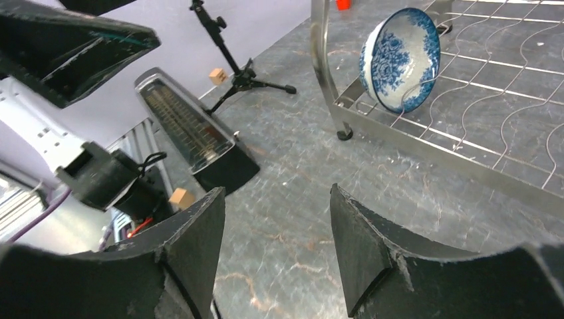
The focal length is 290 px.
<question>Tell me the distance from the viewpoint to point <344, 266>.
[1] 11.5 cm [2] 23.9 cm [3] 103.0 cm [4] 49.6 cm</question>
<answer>1</answer>
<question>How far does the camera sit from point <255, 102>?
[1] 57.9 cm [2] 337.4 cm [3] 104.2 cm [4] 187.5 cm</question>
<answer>1</answer>
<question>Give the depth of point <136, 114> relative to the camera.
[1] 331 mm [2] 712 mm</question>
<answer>2</answer>
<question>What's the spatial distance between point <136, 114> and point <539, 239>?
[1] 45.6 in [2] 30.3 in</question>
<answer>2</answer>
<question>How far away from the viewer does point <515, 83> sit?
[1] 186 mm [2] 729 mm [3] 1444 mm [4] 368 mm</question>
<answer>4</answer>
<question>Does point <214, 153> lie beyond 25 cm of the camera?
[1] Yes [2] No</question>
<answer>1</answer>
